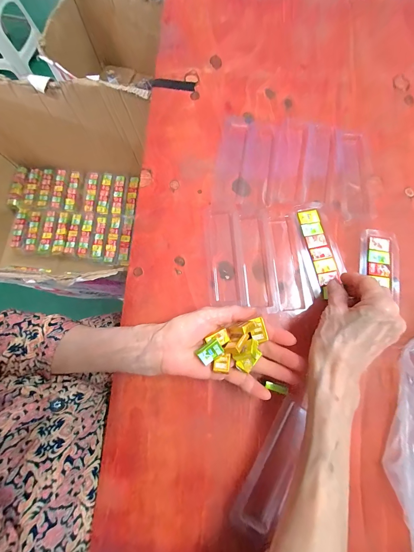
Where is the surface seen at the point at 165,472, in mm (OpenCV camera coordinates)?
(-46, 214, 264)

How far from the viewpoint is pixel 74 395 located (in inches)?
11.54

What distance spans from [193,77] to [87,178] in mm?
484

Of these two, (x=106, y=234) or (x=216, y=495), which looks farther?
(x=106, y=234)

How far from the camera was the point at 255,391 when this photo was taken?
241 mm

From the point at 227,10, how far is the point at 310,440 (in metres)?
0.673

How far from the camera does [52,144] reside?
670mm

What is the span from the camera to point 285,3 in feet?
1.454

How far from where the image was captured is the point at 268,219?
329mm

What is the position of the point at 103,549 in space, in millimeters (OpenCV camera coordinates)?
(-106, 282, 249)

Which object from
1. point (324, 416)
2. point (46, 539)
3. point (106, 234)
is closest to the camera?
point (324, 416)

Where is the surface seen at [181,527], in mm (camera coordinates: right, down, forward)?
(-27, 261, 251)

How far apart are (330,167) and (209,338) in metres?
0.296

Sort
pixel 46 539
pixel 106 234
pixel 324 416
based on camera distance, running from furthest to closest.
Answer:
pixel 106 234 → pixel 46 539 → pixel 324 416

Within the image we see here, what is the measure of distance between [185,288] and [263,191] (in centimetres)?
17.4

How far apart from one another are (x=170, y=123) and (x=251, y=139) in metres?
0.130

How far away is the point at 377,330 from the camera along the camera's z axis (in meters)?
0.213

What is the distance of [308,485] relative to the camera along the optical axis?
18.9cm

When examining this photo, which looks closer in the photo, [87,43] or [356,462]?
[356,462]

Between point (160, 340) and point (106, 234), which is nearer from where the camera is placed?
point (160, 340)

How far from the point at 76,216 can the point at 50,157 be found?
0.637ft

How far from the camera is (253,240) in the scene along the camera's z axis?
0.325 metres

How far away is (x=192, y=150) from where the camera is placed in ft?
1.193
